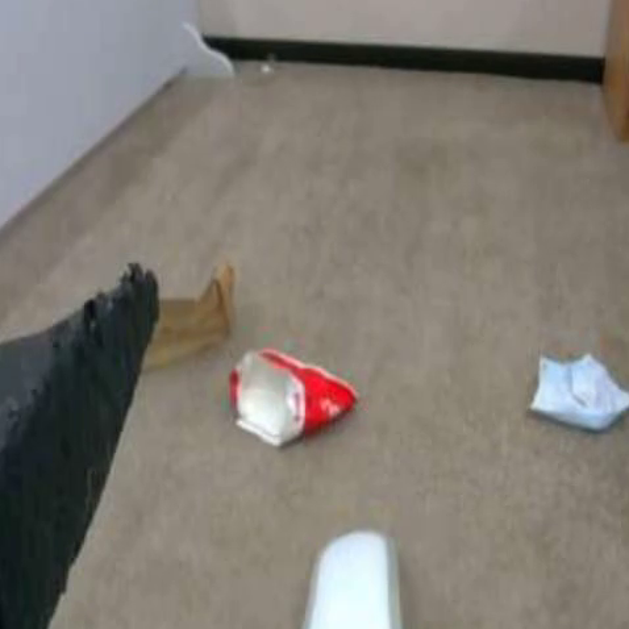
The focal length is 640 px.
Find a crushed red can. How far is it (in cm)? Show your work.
Position in the image: (287, 398)
Endpoints: (232, 374), (331, 423)
Apparent size = √((331 - 232)² + (423 - 374)²) = 110 px
Physical size ≈ 13.6 cm
Depth = focal length · physical size / apparent size = 640 · 13.6 / 110 = 79.1 cm
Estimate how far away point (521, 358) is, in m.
0.892
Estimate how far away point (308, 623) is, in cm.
58.7
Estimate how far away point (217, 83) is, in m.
1.684
